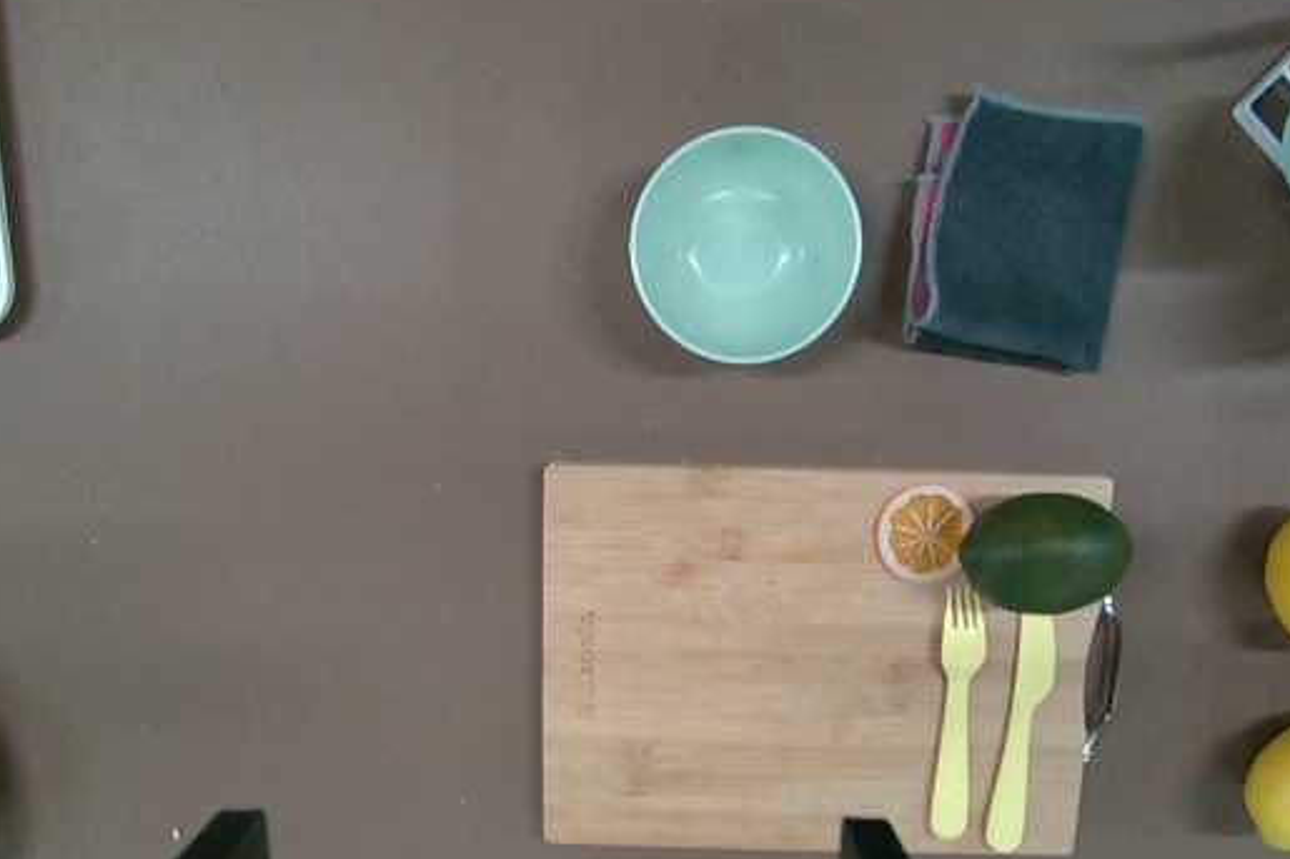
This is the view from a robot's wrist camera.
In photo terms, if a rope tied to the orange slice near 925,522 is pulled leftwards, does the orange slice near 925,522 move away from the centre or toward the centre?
toward the centre

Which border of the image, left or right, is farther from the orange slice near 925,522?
left

